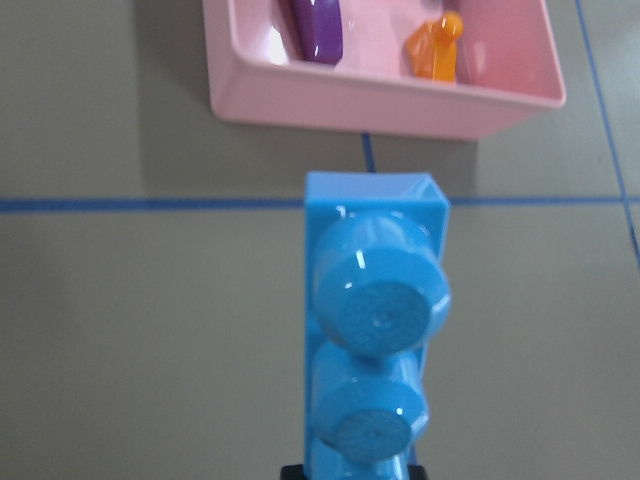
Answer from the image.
What depth does the camera see point (x=12, y=132) at?

Approx. 32.7 cm.

Point (x=452, y=177) vs point (x=102, y=193), which is nearer the lens?

Point (x=102, y=193).

Report the depth value at point (x=146, y=45).

Approx. 38.2 cm.

